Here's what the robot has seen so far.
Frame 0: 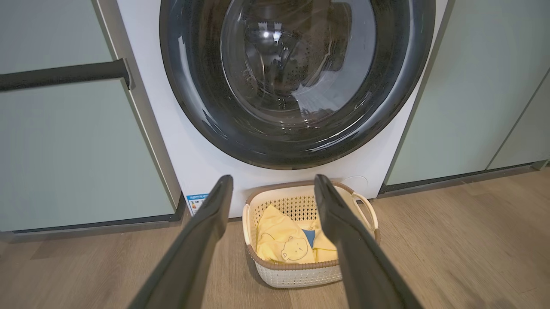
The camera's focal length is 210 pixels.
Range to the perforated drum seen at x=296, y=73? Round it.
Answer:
46 centimetres
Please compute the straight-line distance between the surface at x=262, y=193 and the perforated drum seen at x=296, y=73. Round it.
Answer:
33 centimetres
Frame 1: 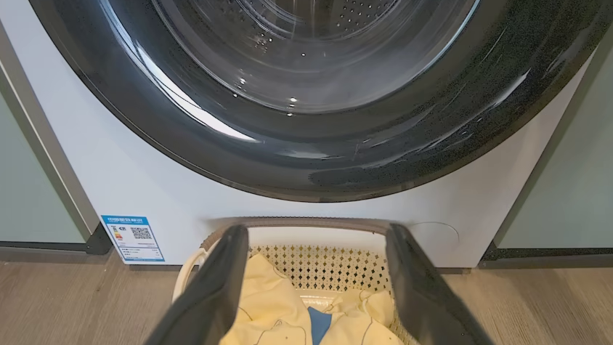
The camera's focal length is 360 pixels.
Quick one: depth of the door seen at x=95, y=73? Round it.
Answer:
34 centimetres
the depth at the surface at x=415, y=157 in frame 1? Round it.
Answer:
38 centimetres
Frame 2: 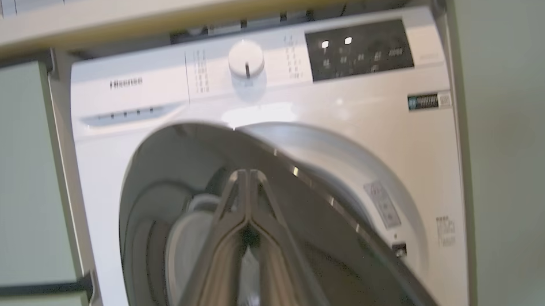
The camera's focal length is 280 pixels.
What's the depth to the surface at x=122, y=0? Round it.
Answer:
36 centimetres
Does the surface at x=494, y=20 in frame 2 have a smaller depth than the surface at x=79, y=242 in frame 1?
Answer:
yes
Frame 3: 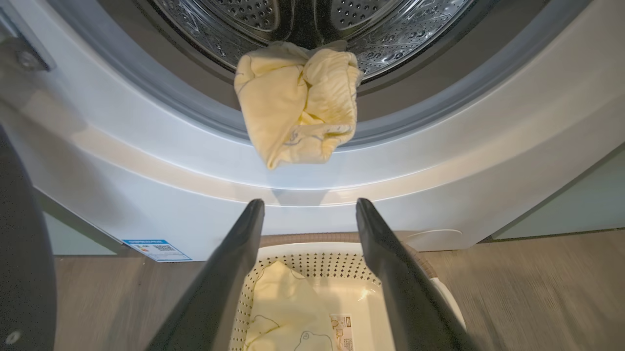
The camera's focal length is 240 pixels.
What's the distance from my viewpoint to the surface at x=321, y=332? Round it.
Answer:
35 centimetres
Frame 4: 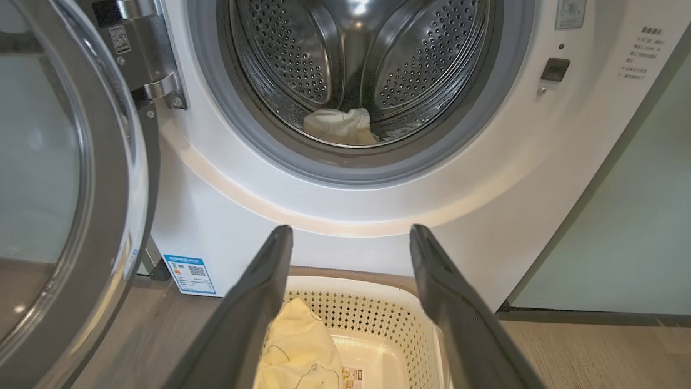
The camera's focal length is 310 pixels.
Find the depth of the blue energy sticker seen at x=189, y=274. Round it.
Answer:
56 centimetres
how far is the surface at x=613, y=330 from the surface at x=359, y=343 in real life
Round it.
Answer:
54 centimetres
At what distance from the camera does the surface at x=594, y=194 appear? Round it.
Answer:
37 centimetres
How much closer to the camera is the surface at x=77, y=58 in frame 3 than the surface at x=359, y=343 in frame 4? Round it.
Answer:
41 centimetres
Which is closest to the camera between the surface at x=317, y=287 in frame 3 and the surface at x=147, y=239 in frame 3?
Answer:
the surface at x=147, y=239 in frame 3
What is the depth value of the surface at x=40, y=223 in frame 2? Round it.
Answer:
43 centimetres
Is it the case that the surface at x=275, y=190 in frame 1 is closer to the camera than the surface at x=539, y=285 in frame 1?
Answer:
yes
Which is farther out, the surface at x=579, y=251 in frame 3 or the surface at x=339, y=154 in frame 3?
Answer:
the surface at x=579, y=251 in frame 3
